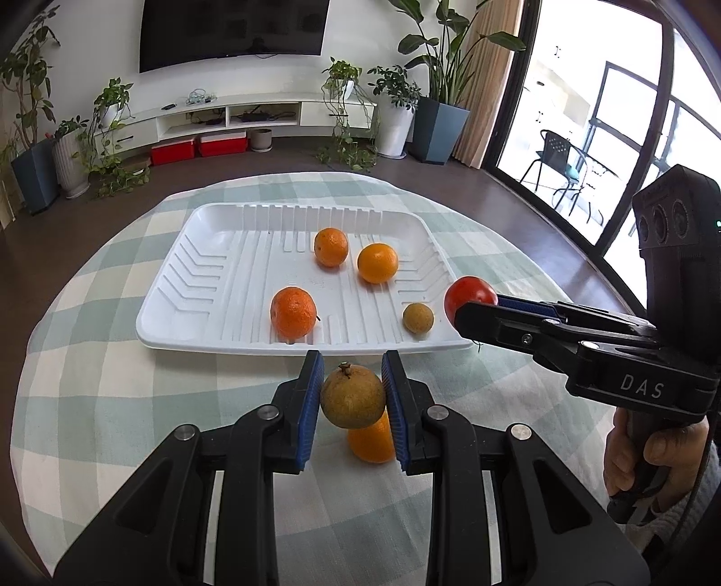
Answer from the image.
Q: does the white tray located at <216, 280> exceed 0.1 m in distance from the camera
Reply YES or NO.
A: YES
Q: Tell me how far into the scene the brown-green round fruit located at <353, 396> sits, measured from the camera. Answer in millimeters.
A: 97 mm
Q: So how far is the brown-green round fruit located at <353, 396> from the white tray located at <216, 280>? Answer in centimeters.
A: 20.5 cm
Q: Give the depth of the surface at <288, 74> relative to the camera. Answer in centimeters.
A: 156.1 cm
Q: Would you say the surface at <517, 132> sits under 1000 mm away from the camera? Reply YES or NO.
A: NO
